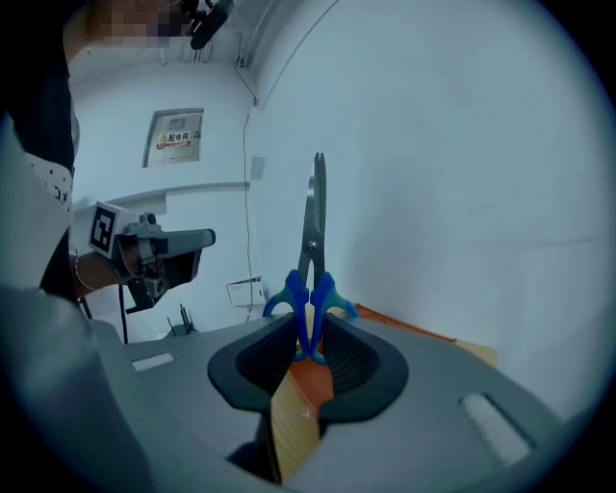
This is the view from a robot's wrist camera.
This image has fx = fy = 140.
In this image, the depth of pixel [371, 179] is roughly 0.366 m.
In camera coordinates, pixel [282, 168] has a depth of 0.794 m.
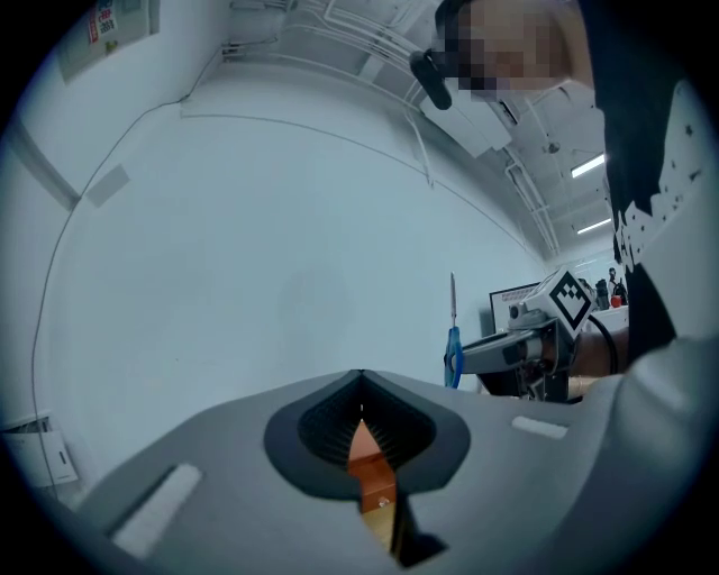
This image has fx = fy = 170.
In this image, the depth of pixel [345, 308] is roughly 0.588 m.
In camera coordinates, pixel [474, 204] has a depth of 1.375 m.
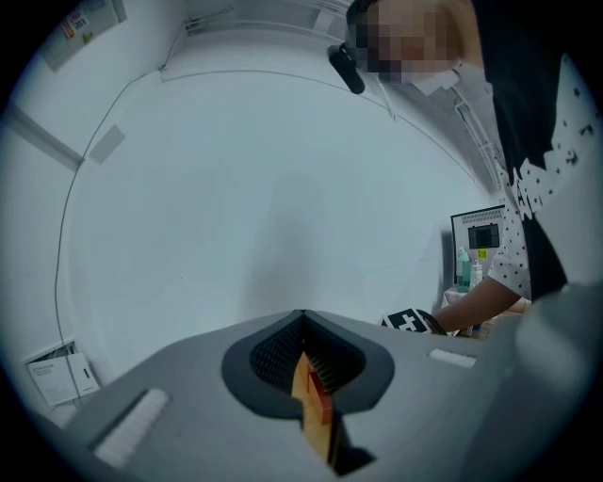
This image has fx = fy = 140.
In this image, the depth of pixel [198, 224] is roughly 0.408 m.
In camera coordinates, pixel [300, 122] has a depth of 0.532 m.
